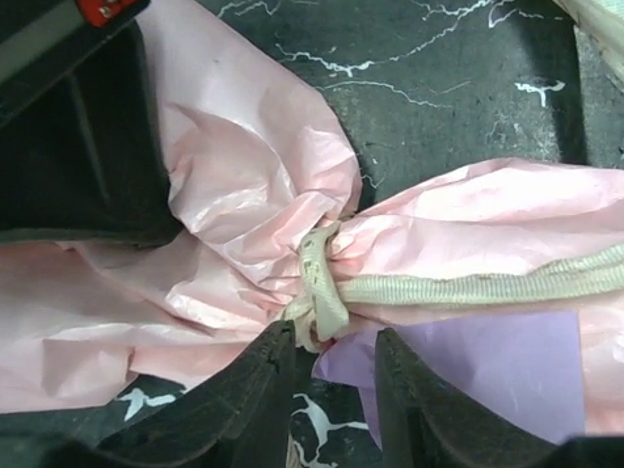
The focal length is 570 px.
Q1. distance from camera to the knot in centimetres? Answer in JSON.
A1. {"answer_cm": 15.1}

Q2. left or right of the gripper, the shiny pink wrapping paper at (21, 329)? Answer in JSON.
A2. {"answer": "left"}

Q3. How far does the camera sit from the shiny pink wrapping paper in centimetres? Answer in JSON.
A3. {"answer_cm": 16.4}

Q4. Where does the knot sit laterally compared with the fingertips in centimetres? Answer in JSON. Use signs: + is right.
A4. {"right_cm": -0.4}

